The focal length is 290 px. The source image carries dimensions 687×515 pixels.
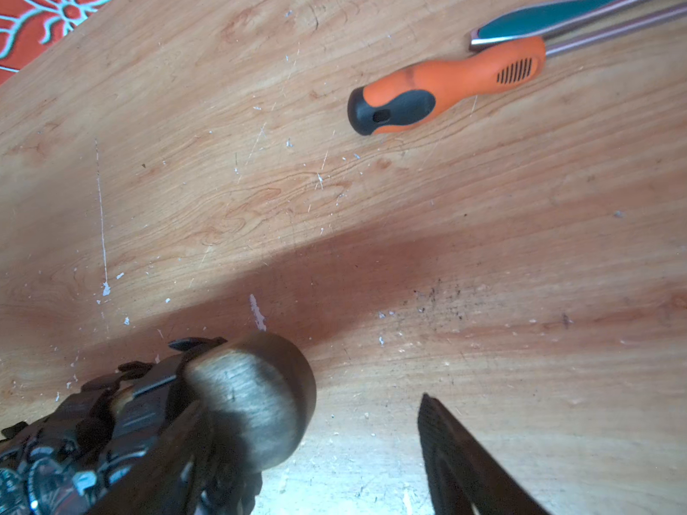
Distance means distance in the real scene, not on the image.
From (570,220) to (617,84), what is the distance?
3.03 inches

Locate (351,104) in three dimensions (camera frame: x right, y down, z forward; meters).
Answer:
(0.004, -0.093, 0.187)

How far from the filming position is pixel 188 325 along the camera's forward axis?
22.8cm

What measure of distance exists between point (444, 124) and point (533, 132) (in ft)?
0.164

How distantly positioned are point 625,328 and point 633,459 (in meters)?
0.055

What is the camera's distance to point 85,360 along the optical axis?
0.254m

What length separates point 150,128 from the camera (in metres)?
0.281

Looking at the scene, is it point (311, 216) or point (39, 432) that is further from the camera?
point (311, 216)

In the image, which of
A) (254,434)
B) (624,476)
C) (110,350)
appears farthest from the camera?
(110,350)

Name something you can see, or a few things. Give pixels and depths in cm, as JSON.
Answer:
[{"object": "orange-handled screwdriver", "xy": [444, 89], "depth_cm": 17.5}]

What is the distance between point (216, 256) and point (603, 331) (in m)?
0.250

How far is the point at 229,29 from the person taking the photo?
27.1cm

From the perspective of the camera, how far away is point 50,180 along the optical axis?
1.049 feet

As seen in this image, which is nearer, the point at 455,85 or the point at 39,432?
the point at 39,432

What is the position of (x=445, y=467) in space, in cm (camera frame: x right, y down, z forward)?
(2.9, 5.6, 8.6)

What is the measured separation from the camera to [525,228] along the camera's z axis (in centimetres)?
17.5

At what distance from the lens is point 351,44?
0.228m

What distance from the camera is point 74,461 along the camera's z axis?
11.1cm
